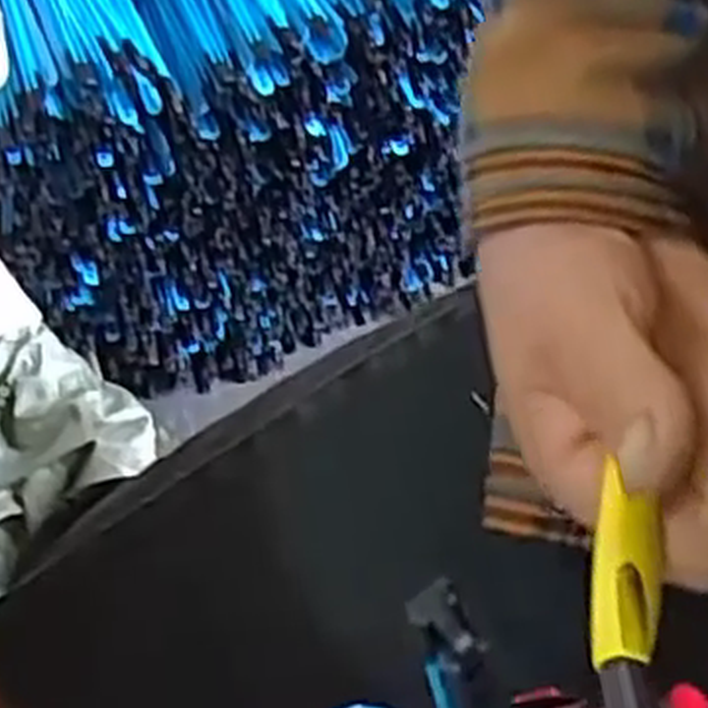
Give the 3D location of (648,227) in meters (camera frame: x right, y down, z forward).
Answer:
(0.077, -0.033, 0.310)

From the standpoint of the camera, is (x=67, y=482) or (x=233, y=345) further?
(x=233, y=345)

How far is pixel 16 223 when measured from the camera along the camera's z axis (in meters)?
0.759

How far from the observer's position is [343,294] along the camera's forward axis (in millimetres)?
1019

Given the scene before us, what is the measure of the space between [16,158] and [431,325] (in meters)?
0.377

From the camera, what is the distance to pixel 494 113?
0.318 meters

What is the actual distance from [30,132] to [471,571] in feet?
1.324

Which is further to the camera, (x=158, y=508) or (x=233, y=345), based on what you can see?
(x=233, y=345)

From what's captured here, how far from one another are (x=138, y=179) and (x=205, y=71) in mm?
93

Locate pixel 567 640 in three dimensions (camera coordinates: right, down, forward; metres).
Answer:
(0.073, 0.097, 0.416)

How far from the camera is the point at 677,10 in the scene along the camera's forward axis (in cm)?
31.4

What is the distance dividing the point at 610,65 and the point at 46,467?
638 millimetres

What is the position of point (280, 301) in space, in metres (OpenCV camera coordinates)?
(-0.060, -0.044, 0.982)

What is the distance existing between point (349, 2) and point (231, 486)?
0.393 metres

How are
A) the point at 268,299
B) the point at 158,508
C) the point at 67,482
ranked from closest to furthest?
the point at 158,508, the point at 67,482, the point at 268,299

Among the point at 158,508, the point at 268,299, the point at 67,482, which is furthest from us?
the point at 268,299

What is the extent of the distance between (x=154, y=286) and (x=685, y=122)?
62.3cm

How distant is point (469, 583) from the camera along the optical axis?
1.375 feet

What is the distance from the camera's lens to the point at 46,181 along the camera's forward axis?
0.738m

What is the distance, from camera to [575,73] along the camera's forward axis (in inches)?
12.23

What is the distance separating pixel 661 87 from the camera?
12.54 inches

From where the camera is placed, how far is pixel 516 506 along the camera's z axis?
0.380 meters
